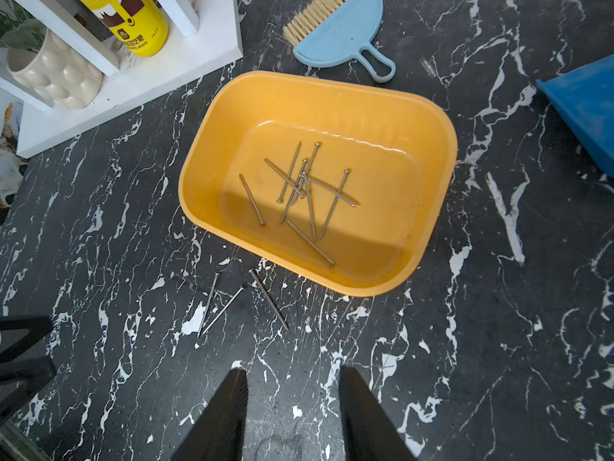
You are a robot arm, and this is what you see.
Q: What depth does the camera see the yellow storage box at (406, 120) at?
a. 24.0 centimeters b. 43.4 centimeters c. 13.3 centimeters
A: a. 24.0 centimeters
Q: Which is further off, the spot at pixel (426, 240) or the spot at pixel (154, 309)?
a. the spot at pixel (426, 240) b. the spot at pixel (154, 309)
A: b. the spot at pixel (154, 309)
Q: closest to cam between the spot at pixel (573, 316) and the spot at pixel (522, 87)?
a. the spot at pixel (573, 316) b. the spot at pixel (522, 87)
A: a. the spot at pixel (573, 316)
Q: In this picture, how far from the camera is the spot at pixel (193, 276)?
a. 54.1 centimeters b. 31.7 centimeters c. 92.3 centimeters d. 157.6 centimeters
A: b. 31.7 centimeters
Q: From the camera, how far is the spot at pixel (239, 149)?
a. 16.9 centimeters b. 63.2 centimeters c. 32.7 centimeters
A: c. 32.7 centimeters
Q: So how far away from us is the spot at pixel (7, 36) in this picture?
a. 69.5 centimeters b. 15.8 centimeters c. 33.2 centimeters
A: c. 33.2 centimeters
